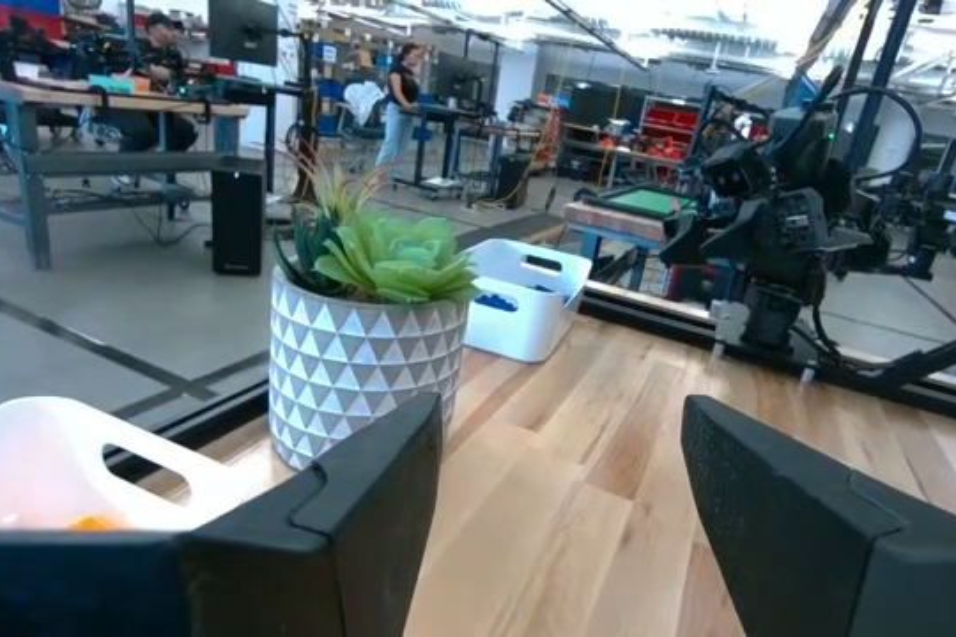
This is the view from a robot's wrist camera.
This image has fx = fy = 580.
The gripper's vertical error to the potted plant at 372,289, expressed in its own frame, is 40 mm down.
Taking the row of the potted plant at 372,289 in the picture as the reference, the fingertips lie below it.
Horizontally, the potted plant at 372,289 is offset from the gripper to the left.
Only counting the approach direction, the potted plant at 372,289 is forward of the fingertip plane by 226 mm.
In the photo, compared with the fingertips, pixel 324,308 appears higher.
